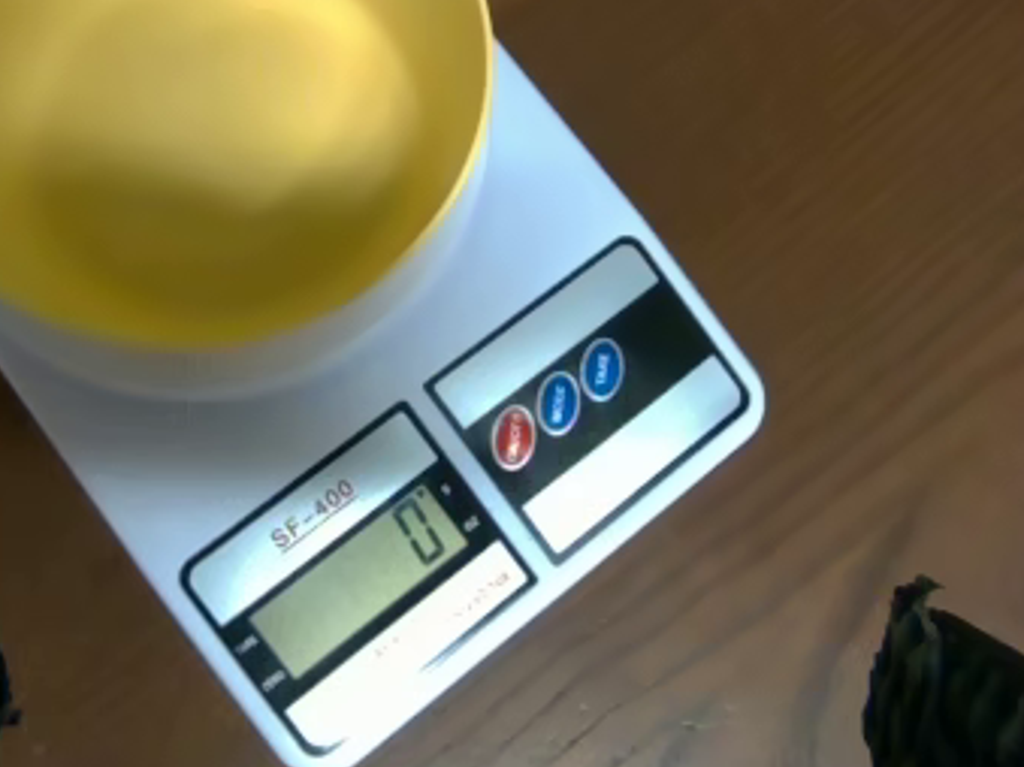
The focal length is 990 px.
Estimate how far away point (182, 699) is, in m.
0.24
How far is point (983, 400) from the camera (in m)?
0.28
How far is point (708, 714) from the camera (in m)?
0.25
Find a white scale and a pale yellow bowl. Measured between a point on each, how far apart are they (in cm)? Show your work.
White scale: pixel (360, 514), depth ≈ 23.6 cm
Pale yellow bowl: pixel (185, 122), depth ≈ 23.3 cm
Offset across the image ≈ 10.3 cm
Depth offset = 23.6 - 23.3 = 0.3 cm
Distance = sqrt(offset across the image^2 + depth offset^2) = sqrt(10.3^2 + 0.3^2) = 10.3 cm
